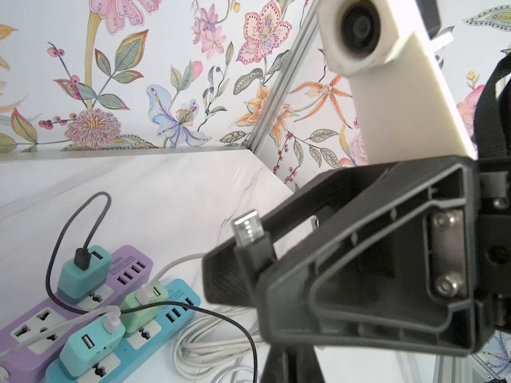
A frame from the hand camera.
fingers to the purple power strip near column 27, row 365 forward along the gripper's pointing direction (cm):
9
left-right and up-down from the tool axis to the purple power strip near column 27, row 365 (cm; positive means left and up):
[23, -14]
